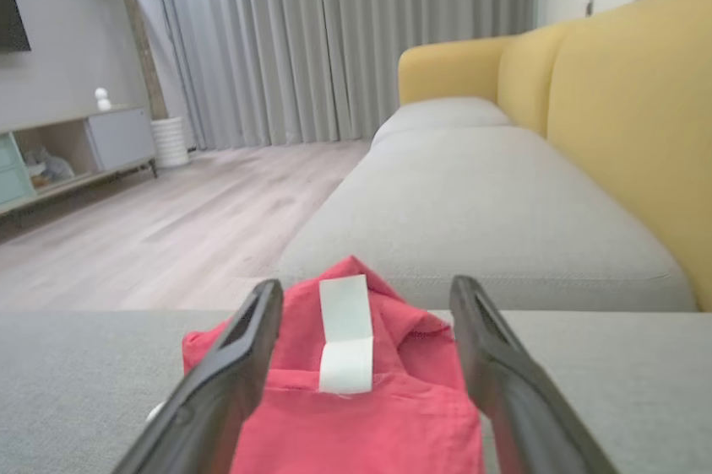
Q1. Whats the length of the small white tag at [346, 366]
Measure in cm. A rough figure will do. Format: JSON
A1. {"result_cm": 6}

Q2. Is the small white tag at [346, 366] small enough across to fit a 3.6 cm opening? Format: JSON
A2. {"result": true}

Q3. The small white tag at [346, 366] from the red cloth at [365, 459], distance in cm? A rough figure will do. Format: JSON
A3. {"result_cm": 4}

